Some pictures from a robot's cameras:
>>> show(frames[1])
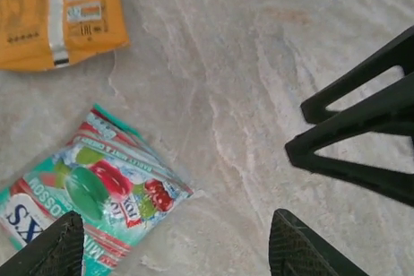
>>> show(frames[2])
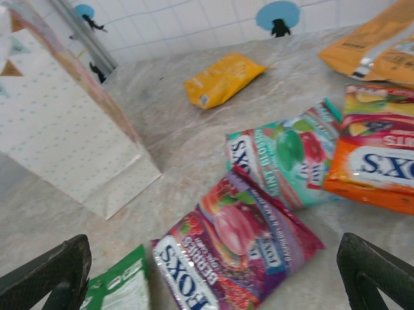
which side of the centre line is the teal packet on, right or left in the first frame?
Left.

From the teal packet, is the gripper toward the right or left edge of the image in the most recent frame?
Left.

